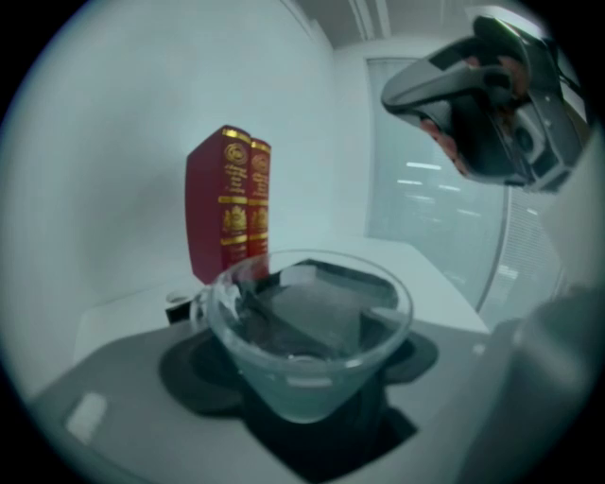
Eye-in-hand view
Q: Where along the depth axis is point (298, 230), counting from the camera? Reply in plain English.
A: In camera coordinates, point (298, 230) has a depth of 67.9 centimetres.
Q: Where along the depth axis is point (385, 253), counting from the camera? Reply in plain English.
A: In camera coordinates, point (385, 253) has a depth of 56.0 centimetres.
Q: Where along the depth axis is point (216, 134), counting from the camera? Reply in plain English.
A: In camera coordinates, point (216, 134) has a depth of 16.0 centimetres.
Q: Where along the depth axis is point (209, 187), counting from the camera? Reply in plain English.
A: In camera coordinates, point (209, 187) has a depth of 18.1 centimetres.
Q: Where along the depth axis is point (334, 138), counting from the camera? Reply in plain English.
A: In camera coordinates, point (334, 138) has a depth of 87.6 centimetres.
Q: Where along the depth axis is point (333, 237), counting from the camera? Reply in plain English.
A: In camera coordinates, point (333, 237) has a depth of 87.4 centimetres.
